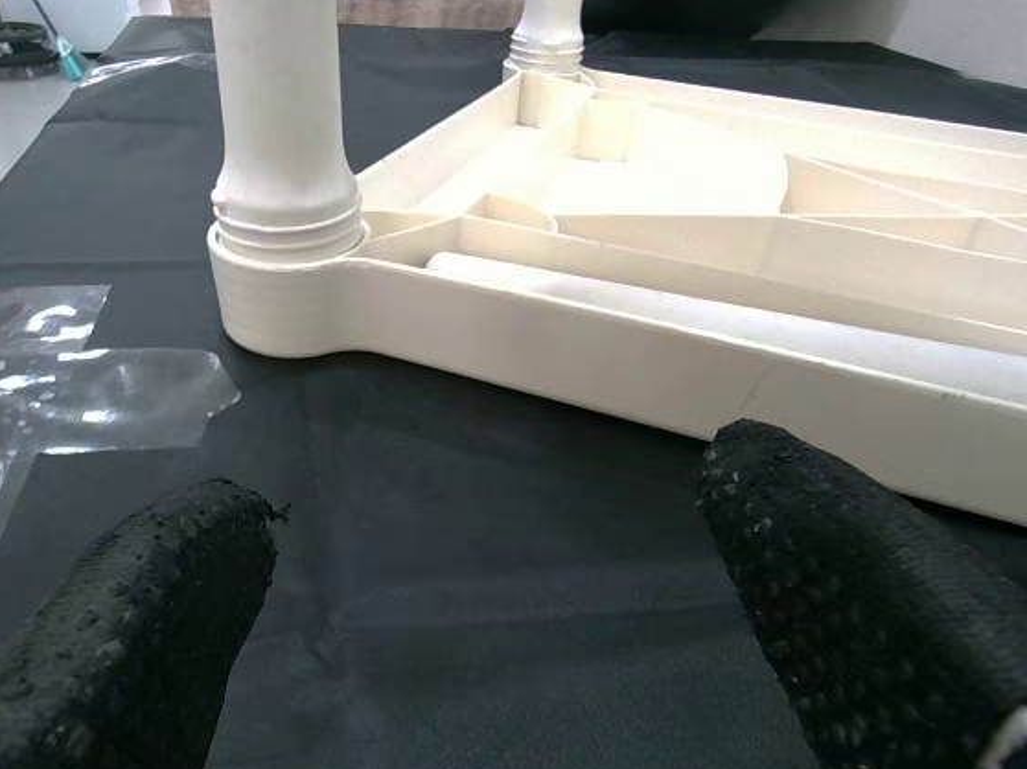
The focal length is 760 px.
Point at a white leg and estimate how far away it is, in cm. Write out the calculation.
Position in the image: (545, 39)
Endpoints: (512, 37), (582, 37)
Span in pixels = 582 - 512 = 70 px
Physical span ~ 4.5 cm
Distance from the camera = focal length * physical span / span in pixels = 760 * 4.5 / 70 = 48.9 cm
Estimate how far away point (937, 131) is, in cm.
40.9
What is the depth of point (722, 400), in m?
0.223
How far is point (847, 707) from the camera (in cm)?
7.1
